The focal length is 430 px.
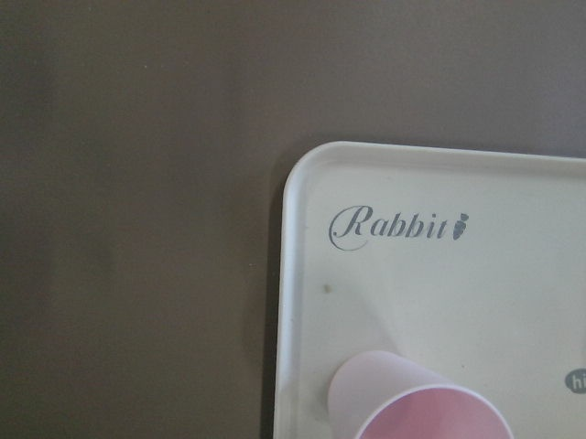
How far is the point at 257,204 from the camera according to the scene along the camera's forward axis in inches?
9.94

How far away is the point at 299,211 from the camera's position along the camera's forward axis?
253 mm

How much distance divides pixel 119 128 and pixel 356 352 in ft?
0.630

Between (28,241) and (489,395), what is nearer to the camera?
(28,241)

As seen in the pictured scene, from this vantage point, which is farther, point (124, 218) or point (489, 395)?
point (489, 395)

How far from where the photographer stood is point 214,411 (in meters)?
0.250

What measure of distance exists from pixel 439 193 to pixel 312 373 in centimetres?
13.5

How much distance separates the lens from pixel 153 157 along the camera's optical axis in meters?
0.245

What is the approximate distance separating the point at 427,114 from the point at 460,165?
1.48 inches

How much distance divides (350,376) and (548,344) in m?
0.138

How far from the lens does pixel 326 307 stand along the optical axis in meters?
0.257

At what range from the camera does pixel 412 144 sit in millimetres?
264

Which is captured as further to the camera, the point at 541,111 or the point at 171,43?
the point at 541,111

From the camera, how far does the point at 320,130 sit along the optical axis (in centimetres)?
25.7

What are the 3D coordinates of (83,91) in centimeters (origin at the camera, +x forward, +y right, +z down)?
(24.0, -11.8, -7.4)

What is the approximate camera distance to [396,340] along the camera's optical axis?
0.861 ft

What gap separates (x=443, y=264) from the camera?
266mm

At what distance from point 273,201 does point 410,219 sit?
8.5 cm

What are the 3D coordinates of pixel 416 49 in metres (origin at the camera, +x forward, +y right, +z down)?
(0.264, 0.076, -0.107)

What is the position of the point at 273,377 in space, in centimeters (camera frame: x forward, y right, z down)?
(25.4, -1.2, 9.3)

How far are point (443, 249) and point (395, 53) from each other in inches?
4.92
